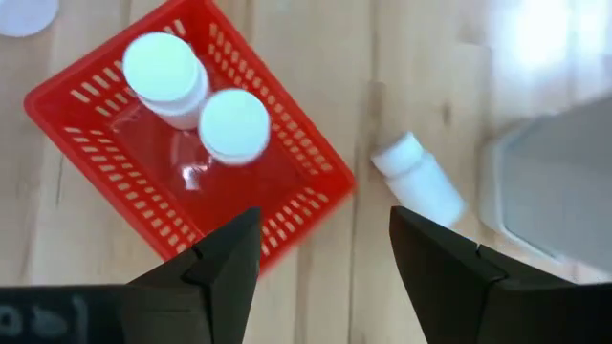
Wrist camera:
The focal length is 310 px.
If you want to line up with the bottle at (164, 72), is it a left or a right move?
left
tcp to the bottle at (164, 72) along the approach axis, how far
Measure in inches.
2.6
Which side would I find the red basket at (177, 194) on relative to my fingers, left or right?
left
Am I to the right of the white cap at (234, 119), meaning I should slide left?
Yes
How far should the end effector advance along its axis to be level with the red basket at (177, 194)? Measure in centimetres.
10.5
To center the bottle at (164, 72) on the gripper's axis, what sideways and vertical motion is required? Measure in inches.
left 3.2; up 1.9
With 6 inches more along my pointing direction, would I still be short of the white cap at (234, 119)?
No
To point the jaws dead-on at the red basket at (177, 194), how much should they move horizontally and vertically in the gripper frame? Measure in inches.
left 4.0; down 1.5
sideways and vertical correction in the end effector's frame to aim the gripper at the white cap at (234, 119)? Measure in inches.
left 1.8; up 0.9
